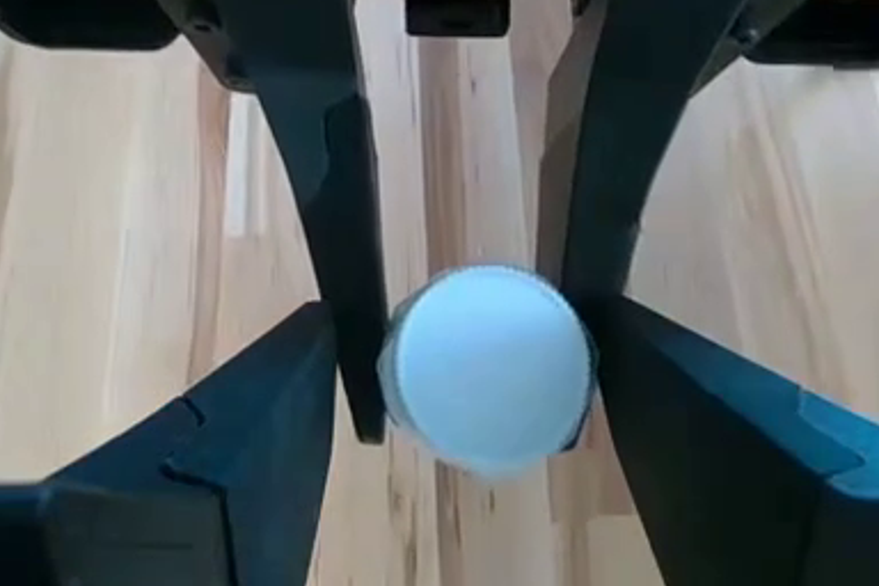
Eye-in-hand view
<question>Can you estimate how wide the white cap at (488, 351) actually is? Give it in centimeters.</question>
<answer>2.6 centimeters</answer>
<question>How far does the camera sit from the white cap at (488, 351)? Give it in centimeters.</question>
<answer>9.0 centimeters</answer>
